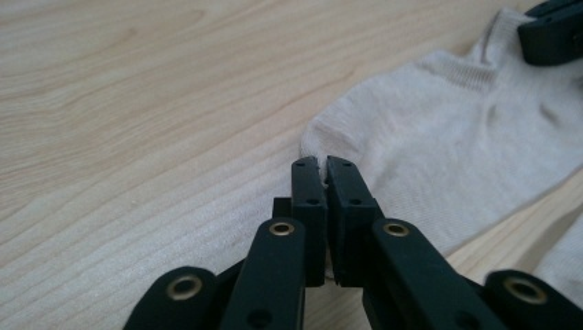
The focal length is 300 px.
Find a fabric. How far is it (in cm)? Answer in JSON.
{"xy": [455, 129], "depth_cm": 12.5}
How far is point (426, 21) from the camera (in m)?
0.187
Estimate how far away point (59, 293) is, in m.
0.100
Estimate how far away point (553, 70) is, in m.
0.152
